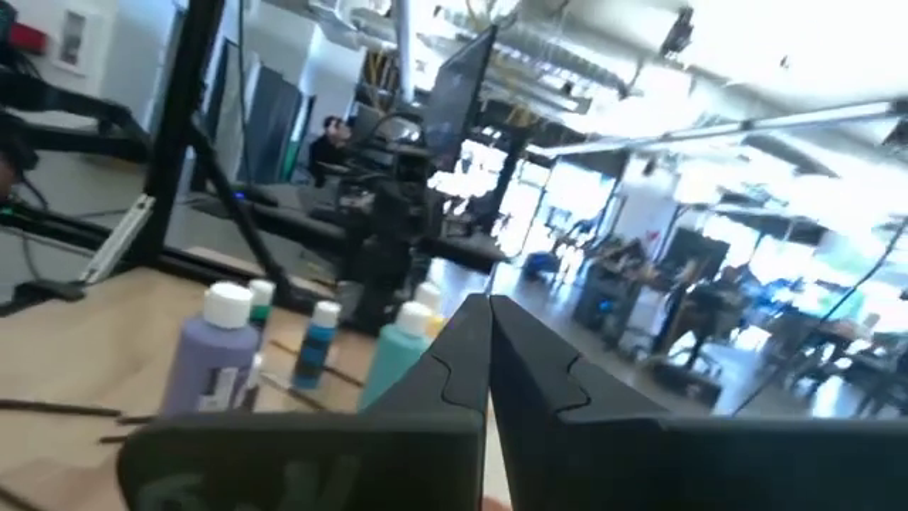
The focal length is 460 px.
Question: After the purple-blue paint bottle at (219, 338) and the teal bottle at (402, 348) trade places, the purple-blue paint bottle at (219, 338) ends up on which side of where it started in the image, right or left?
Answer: Right.

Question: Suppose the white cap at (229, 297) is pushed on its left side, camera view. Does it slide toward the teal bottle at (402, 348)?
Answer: Yes.

